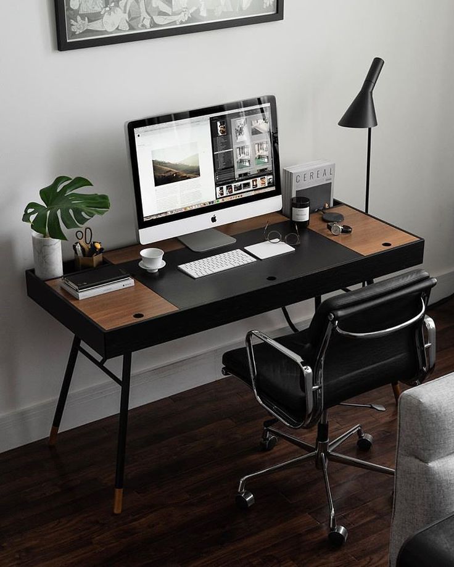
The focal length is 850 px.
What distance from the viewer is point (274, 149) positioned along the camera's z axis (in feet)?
11.0

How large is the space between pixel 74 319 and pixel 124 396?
0.31 meters

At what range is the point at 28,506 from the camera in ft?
9.95

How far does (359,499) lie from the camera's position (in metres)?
3.03

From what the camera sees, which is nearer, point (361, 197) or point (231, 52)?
point (231, 52)

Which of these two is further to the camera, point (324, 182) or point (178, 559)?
point (324, 182)

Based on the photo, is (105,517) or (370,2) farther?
(370,2)

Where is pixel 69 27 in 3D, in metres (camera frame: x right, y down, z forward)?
(-0.55, -0.89, 2.96)

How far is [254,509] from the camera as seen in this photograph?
2.99 meters

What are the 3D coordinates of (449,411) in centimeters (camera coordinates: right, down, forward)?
(57, 33, 216)

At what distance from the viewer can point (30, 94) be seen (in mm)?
2986

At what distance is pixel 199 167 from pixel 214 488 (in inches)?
46.7

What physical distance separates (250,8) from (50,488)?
1992 millimetres

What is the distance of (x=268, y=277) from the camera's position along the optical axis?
9.91 feet

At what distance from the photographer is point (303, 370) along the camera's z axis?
2.59m

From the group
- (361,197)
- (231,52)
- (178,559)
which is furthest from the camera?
(361,197)

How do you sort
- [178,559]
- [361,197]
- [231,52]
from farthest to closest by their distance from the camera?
[361,197]
[231,52]
[178,559]

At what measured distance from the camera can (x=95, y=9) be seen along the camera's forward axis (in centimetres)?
298

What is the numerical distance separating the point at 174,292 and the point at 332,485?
918 mm

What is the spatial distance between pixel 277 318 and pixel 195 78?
120cm

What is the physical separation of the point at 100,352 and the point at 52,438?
0.80 metres

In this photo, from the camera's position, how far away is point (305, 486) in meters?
3.10

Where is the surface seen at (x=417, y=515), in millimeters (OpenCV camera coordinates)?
(497, 606, 2219)
